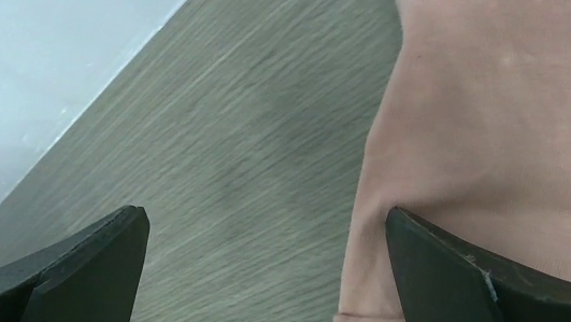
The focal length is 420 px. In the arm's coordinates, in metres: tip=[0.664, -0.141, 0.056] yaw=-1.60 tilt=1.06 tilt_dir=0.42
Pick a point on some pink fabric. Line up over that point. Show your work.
Pink fabric: at (495, 139)
Where the gripper would land: (315, 212)
Error right in the picture ≈ 0.069 m
Error up in the picture ≈ 0.025 m
Picture right, in the arm's axes = (cos(yaw), sin(yaw)) = (cos(-1.60), sin(-1.60)) = (-0.029, -1.000)
Picture up, in the arm's axes = (-sin(yaw), cos(yaw)) = (1.000, -0.029)
Move = error right × picture right + error up × picture up = 0.069 × (-0.029, -1.000) + 0.025 × (1.000, -0.029) = (0.023, -0.070) m
New position = tip + move = (0.664, -0.141) + (0.023, -0.070) = (0.687, -0.211) m
Distance to move = √(0.023² + (-0.070)²) = 0.074 m
Lined up already (within 0.02 m)? 0.074 ≥ 0.02, so no
